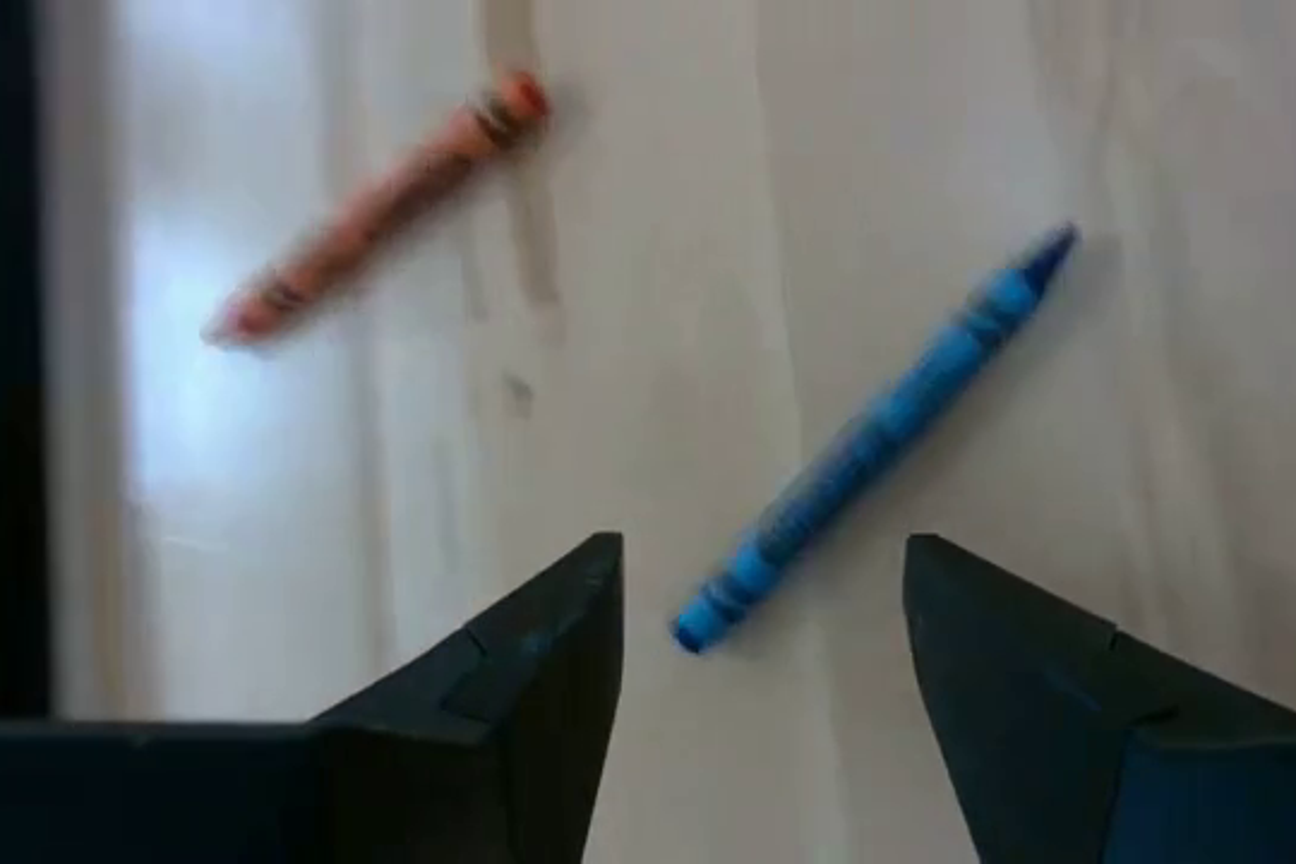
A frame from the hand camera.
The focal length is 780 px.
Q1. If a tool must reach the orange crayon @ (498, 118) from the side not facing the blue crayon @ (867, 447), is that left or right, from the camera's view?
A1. Left.

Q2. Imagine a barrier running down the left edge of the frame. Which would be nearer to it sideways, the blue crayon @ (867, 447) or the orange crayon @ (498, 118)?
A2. The orange crayon.

